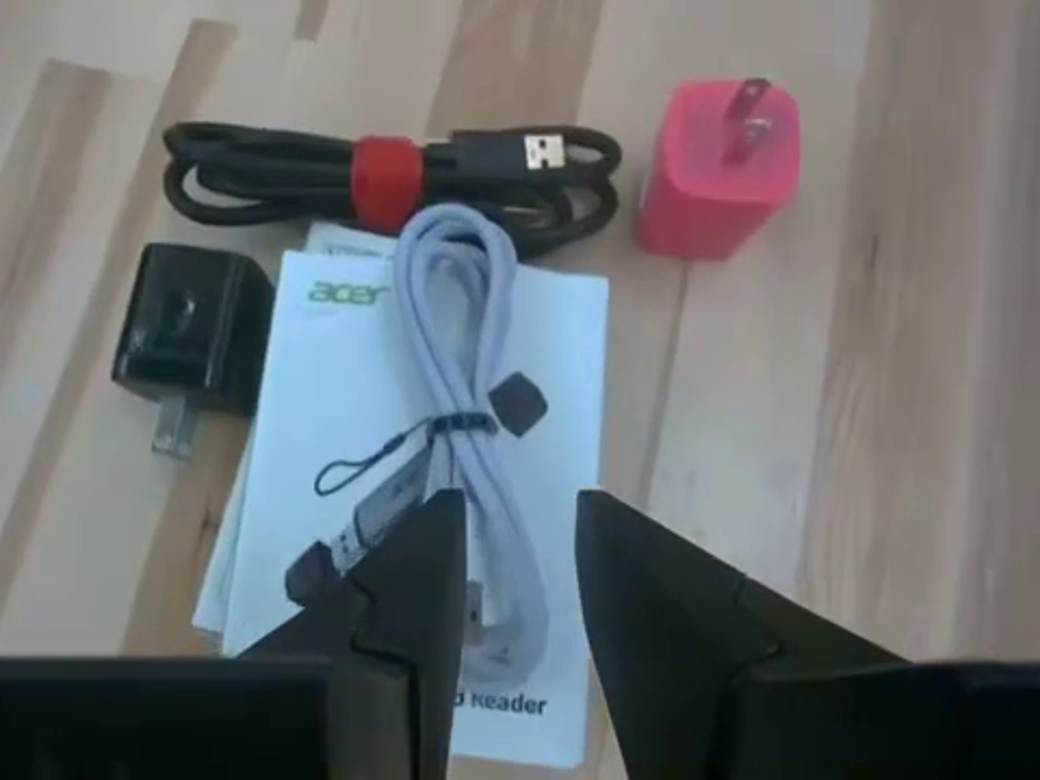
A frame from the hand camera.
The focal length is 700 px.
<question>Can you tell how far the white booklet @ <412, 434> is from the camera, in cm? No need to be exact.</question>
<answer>~17 cm</answer>
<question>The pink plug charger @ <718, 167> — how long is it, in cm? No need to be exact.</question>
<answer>~5 cm</answer>
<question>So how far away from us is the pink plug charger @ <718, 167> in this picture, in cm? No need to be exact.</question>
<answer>~18 cm</answer>
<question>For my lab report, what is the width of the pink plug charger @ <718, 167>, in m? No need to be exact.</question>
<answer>~0.04 m</answer>
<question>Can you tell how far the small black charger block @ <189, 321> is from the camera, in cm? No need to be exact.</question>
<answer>~18 cm</answer>
